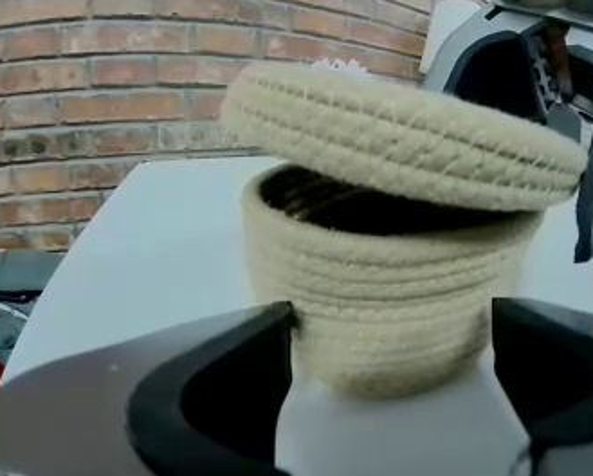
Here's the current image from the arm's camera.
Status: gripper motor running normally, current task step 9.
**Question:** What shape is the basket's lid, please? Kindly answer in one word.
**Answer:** Round

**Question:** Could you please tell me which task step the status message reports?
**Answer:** Step 9

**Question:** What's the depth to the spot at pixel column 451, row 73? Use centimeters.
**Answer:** The camera is 11.2 centimetres from the spot at pixel column 451, row 73.

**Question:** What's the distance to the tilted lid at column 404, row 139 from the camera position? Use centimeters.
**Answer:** I'd estimate 6.1 centimetres.

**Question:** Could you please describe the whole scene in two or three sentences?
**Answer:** A cream-colored woven rope basket sits on a white table, with its matching lid resting tilted on top so the dark interior shows. Dark gripper fingers reach in from the lower left and right. Behind the table is a brick wall, and some gray and black equipment is visible at the upper right.

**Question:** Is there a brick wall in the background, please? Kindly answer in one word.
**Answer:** Yes

